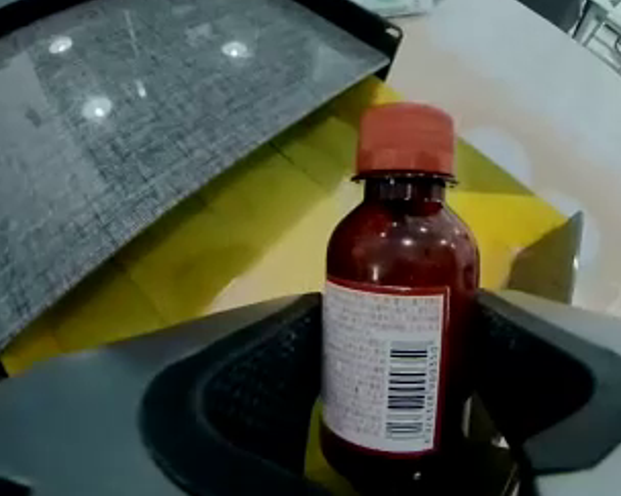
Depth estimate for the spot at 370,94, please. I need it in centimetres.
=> Roughly 17.7 centimetres.
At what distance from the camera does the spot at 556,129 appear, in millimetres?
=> Roughly 251 millimetres.
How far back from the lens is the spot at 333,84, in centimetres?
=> Roughly 14.6 centimetres.
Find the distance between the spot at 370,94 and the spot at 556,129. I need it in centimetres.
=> Roughly 24.6 centimetres.
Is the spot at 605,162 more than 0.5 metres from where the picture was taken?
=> No.
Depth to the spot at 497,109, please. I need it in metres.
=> Roughly 0.251 metres.
